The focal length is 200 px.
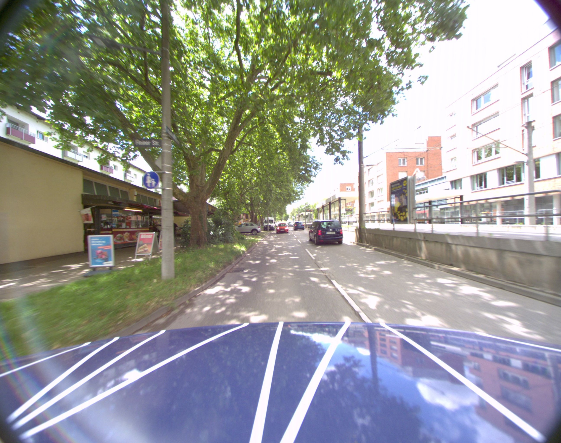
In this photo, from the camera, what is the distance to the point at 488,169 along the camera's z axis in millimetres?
20068

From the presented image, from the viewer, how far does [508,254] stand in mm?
4126

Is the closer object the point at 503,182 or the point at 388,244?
the point at 388,244

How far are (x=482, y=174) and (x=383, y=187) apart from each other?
67.8ft

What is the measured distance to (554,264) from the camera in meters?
3.41

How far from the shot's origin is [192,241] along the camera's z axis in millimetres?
10008

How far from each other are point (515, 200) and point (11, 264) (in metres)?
32.3

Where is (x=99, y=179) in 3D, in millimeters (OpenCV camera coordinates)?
(-9668, -2347, 10485)

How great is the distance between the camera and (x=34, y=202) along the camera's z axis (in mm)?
7340

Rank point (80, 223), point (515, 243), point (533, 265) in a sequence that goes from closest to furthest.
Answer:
1. point (533, 265)
2. point (515, 243)
3. point (80, 223)

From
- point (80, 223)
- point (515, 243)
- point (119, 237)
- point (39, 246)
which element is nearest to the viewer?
point (515, 243)

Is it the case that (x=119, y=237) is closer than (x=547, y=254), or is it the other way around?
(x=547, y=254)

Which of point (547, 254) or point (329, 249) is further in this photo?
point (329, 249)

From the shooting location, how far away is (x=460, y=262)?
206 inches

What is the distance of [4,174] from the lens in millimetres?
6431

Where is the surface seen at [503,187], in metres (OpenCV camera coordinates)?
(21.36, -3.51, 18.92)

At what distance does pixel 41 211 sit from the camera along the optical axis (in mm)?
7586

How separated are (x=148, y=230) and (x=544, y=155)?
30983 millimetres

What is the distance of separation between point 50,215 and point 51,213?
0.09m

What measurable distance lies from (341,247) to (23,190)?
14.1 m

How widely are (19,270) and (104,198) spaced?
3.87m

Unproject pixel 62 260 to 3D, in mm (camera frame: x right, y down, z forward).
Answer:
(-9358, 1593, 8417)

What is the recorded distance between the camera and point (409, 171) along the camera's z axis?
130ft
